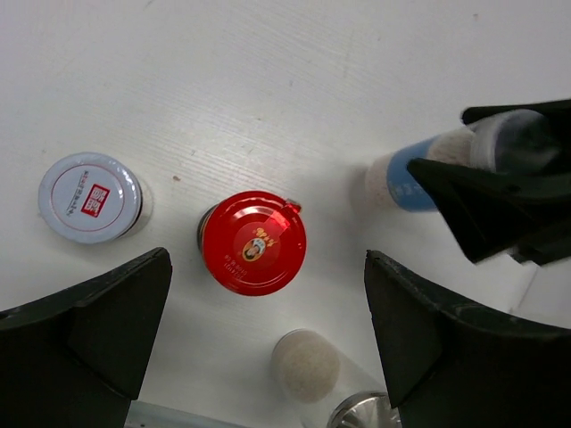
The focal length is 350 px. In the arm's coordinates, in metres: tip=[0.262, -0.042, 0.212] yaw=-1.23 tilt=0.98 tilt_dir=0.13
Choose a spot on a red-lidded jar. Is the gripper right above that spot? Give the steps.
Red-lidded jar: at (252, 234)
Going straight down, the gripper lands at: (238, 251)
Error right in the picture ≈ 0.009 m
Error up in the picture ≈ 0.011 m
Picture right, in the arm's axes = (cos(yaw), sin(yaw)) = (cos(-1.23), sin(-1.23)) = (0.334, -0.942)
Picture up, in the arm's axes = (-sin(yaw), cos(yaw)) = (0.942, 0.334)
Move = error right · picture right + error up · picture up = 0.009 · (0.334, -0.942) + 0.011 · (0.942, 0.334) = (0.013, -0.005) m
New position = tip + move = (0.262, -0.042) + (0.013, -0.005) = (0.275, -0.047) m
Length of the move = √(0.013² + (-0.005)²) = 0.014 m
Lined up (within 0.02 m)? 0.014 < 0.02, so yes
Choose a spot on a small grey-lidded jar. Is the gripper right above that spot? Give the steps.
Small grey-lidded jar: at (94, 201)
Going straight down, the gripper lands at: (238, 251)
Error right in the picture ≈ -0.088 m
Error up in the picture ≈ 0.032 m
Picture right, in the arm's axes = (cos(yaw), sin(yaw)) = (cos(-1.23), sin(-1.23)) = (0.334, -0.942)
Picture up, in the arm's axes = (-sin(yaw), cos(yaw)) = (0.942, 0.334)
Move = error right · picture right + error up · picture up = -0.088 · (0.334, -0.942) + 0.032 · (0.942, 0.334) = (0.001, 0.094) m
New position = tip + move = (0.262, -0.042) + (0.001, 0.094) = (0.263, 0.052) m
Length of the move = √(0.001² + 0.094²) = 0.094 m
Lined up (within 0.02 m)? 0.094 ≥ 0.02, so no
